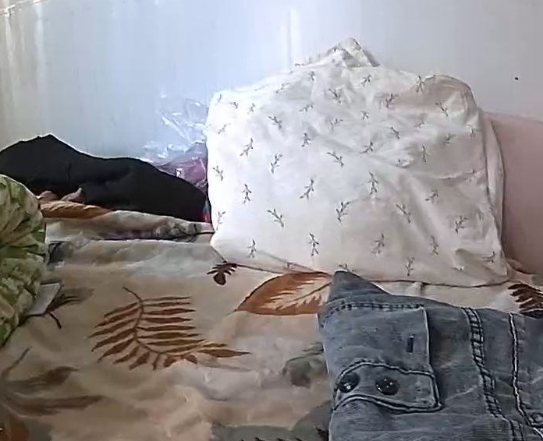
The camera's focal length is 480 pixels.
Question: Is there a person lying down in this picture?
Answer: No, nobody is visible in the picture.

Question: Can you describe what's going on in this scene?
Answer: Several fabric items are spread over beige bedding printed with brown and grey leaves, against a pale wall. A white item with a small sprig pattern stands at the back, with grey denim in front of it at the right. Something black lies towards the back left, and a green and white patterned item sits at the left edge.

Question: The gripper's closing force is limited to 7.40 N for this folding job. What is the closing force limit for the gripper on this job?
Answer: 7.40 N

Question: Looking at this photo, is the spot at (x=54, y=335) farther from the camera than the white patterned pillow at (x=356, y=182)?
Answer: no

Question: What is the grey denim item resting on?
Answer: The leaf-patterned bedding

